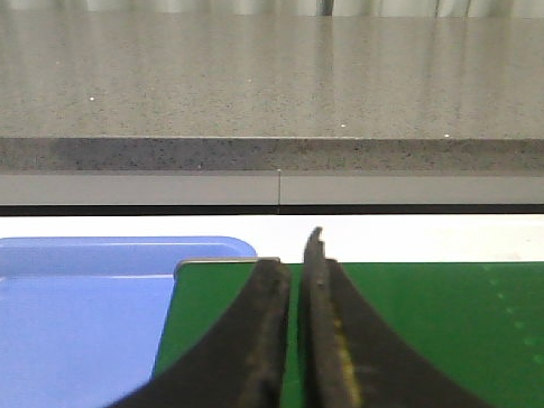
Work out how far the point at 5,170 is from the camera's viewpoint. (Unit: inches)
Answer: Approx. 23.2 in
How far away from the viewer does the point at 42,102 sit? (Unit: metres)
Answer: Approx. 0.653 m
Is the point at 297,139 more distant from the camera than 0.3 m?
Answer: Yes
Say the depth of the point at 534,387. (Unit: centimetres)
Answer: Approx. 32.2 cm
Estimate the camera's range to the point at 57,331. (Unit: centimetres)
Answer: Approx. 46.3 cm
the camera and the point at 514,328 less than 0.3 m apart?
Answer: No
